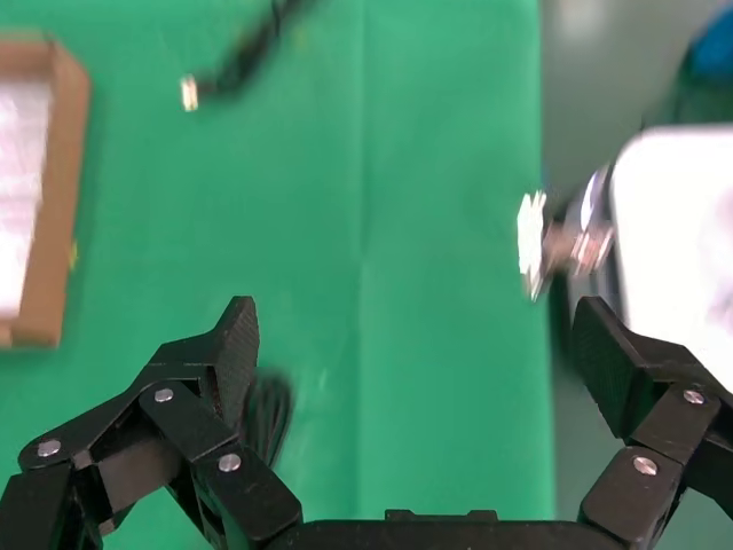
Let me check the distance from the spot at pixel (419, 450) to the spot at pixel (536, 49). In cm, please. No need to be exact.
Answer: Roughly 36 cm.
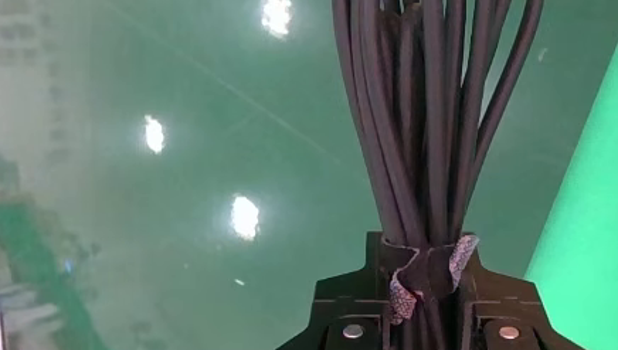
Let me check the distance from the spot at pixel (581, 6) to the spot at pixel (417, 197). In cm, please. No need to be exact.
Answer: Roughly 33 cm.
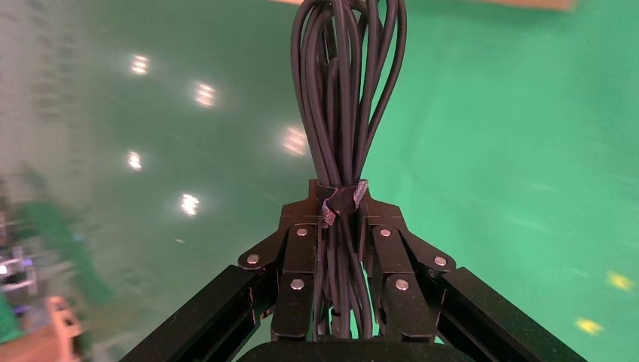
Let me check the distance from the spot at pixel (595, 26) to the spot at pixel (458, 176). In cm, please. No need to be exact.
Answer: Roughly 17 cm.
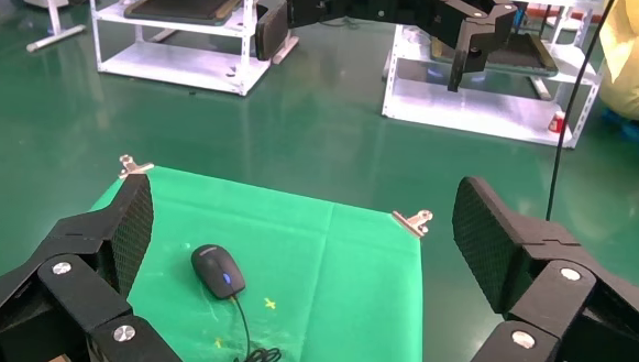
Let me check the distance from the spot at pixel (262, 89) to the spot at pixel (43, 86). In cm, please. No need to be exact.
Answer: Roughly 139 cm.
